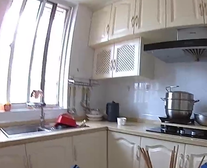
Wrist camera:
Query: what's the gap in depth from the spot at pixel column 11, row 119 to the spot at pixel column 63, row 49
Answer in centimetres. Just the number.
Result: 63
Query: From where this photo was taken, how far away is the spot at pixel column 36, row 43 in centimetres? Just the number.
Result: 203
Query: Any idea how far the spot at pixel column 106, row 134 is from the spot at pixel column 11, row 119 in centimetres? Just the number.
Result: 112
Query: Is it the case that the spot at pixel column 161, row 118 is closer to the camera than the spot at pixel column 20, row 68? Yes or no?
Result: yes
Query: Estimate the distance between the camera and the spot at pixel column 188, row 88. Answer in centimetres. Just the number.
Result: 175
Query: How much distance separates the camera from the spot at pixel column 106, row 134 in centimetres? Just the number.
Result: 178
